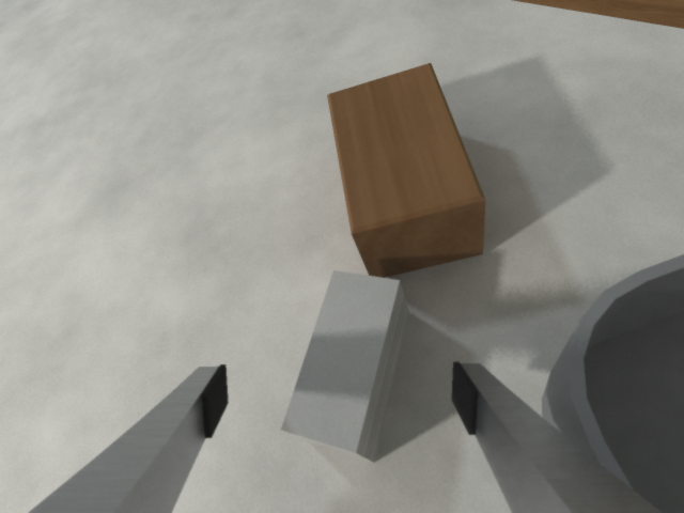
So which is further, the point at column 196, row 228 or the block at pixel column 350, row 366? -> point at column 196, row 228
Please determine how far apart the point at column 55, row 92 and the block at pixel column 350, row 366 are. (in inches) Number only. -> 13.5
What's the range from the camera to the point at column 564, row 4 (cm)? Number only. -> 126.7
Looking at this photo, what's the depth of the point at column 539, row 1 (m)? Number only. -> 1.302
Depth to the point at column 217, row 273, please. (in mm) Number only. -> 211
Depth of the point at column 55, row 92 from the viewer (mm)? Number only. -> 340
